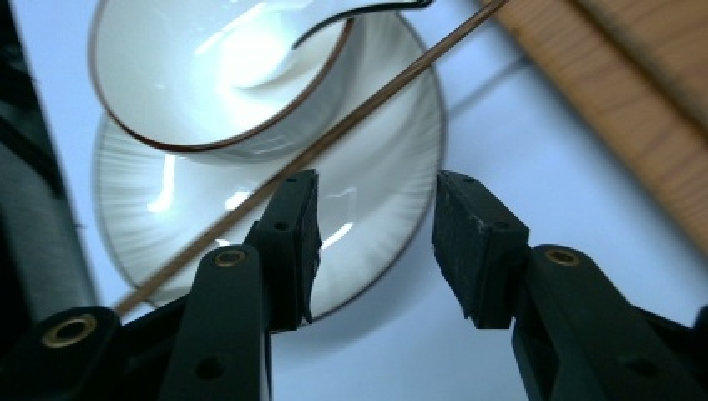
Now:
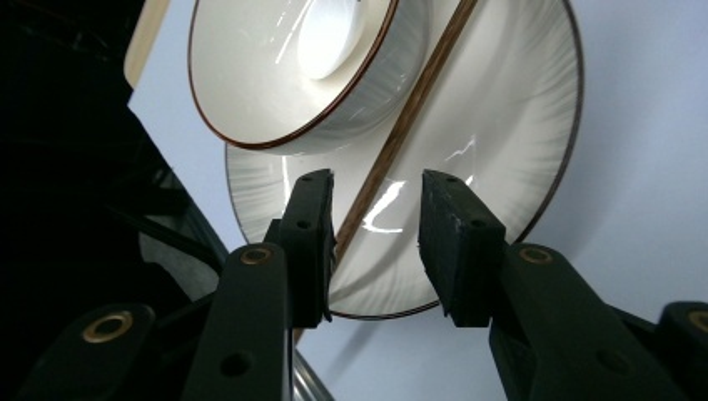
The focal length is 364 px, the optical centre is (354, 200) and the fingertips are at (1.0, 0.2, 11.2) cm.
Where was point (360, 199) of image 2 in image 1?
[227, 220]
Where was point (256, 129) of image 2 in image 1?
[162, 126]
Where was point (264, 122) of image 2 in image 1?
[172, 118]
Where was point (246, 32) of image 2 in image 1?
[165, 14]
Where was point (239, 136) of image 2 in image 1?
[144, 131]
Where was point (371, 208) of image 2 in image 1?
[233, 229]
